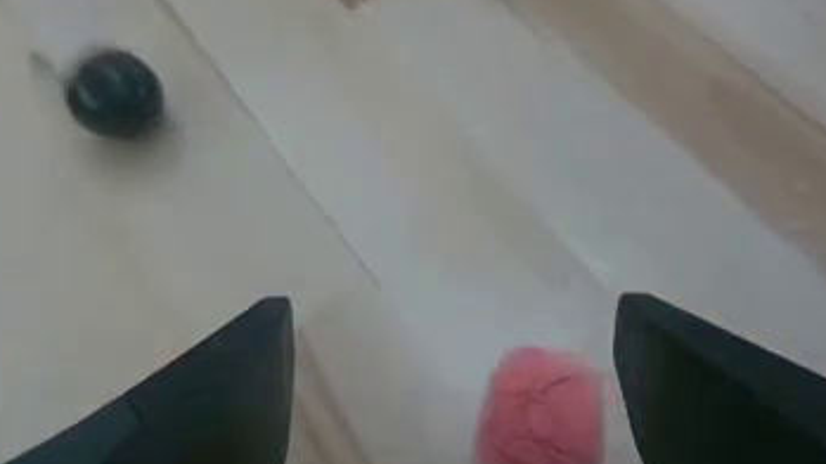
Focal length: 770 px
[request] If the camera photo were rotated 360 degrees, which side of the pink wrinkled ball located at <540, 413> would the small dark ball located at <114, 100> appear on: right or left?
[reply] Left.
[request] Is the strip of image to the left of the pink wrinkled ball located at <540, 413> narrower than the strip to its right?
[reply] No.
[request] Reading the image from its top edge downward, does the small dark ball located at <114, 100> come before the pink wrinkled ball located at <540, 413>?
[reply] Yes.
